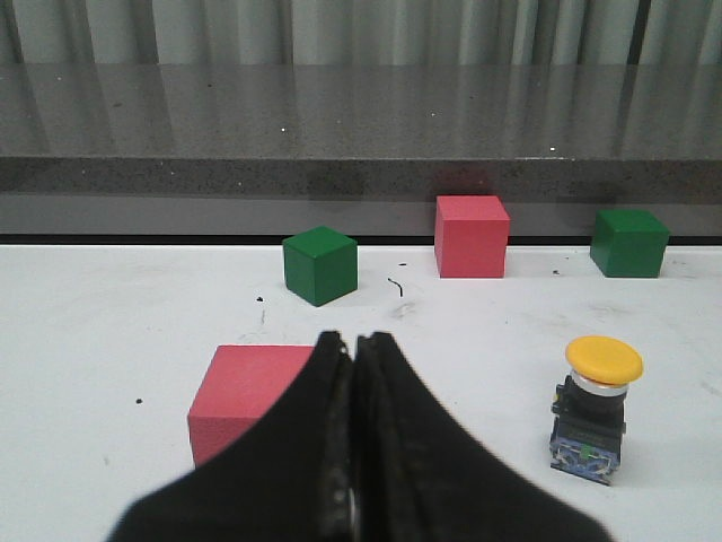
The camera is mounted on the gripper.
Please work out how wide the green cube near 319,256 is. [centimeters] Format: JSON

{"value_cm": 6.4}

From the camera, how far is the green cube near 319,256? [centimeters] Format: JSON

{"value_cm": 46.0}

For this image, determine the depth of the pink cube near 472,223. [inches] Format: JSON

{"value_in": 19.5}

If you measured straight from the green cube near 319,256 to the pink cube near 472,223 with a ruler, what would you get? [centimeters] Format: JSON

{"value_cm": 14.1}

